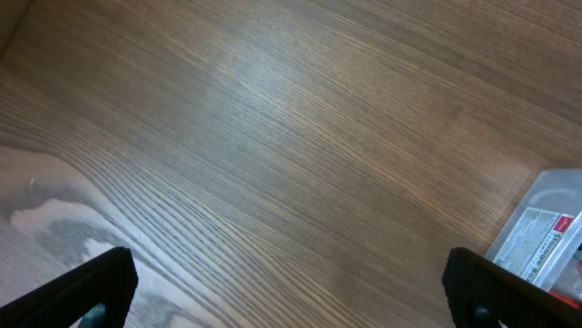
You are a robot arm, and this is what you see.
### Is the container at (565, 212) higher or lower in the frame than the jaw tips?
higher

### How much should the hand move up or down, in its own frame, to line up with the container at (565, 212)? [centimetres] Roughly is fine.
down 7 centimetres

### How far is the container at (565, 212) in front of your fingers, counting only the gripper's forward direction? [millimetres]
116 millimetres

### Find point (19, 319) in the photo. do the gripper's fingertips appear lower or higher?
higher

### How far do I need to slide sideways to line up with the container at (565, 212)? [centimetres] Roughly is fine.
right 19 centimetres

